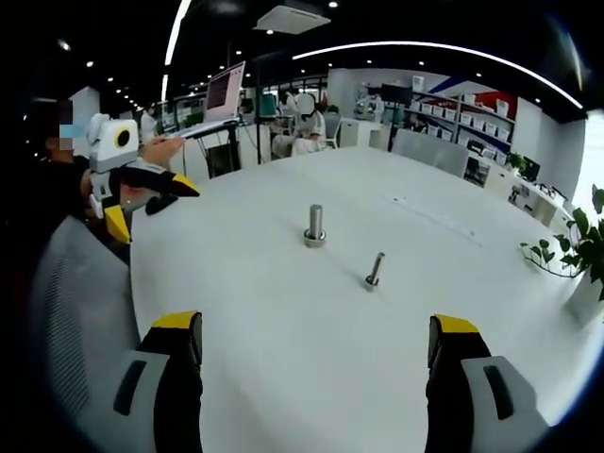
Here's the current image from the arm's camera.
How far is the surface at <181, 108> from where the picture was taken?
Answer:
Looks like 339 cm.
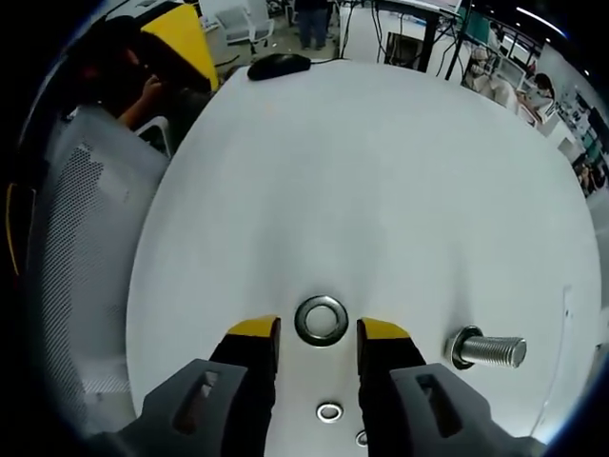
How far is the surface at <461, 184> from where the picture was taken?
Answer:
Looks like 16 cm.
